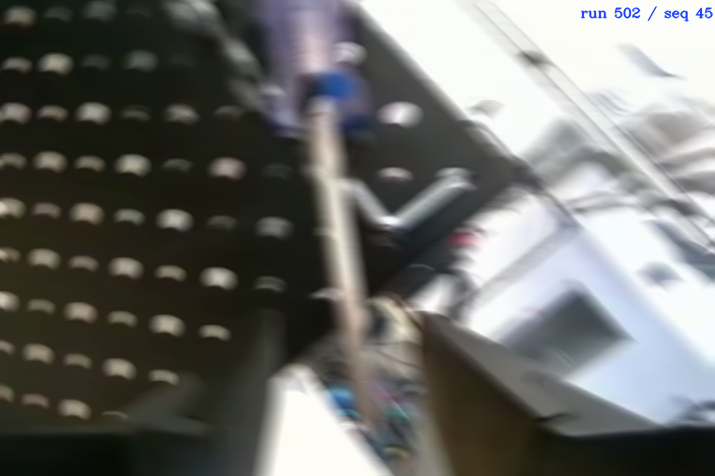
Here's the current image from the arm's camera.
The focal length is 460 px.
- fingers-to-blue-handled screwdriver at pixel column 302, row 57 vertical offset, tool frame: up: 63 mm
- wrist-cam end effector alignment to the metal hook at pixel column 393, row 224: right: 17 mm, up: 14 mm
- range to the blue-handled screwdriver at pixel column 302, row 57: 133 mm
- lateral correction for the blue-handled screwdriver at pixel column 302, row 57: left
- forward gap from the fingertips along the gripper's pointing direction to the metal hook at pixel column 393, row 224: 43 mm
